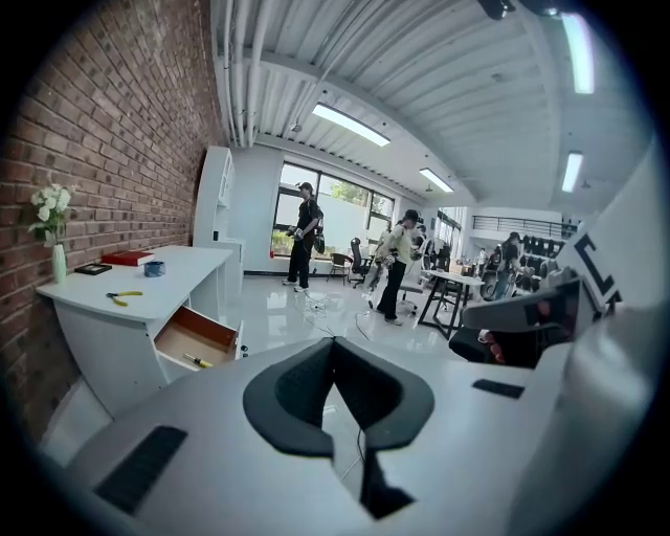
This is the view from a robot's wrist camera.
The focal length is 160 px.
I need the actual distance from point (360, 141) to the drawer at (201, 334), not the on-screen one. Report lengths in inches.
135.6 inches or so.
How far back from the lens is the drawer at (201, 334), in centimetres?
The drawer at (201, 334) sits about 53.7 centimetres away.
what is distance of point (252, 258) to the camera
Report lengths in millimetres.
That's 2871 millimetres.
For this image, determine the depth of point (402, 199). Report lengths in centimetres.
It's 427.8 centimetres away.
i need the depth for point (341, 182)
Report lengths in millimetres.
3699 millimetres.
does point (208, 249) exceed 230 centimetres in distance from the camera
No.
